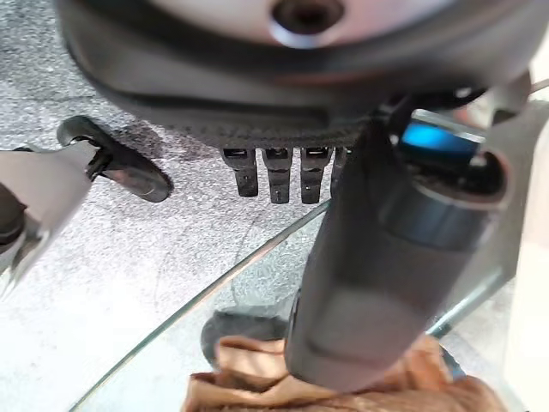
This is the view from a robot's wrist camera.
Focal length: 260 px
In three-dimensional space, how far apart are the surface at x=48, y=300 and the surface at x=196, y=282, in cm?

Approx. 35.6 centimeters.

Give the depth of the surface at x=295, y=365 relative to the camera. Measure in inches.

Approx. 3.9 inches.

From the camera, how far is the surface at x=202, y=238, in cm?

Approx. 60.4 centimeters.

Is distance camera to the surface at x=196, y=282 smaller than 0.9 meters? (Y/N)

Y.

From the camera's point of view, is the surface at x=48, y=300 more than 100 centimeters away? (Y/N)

N.

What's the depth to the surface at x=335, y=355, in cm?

Approx. 8.1 centimeters.

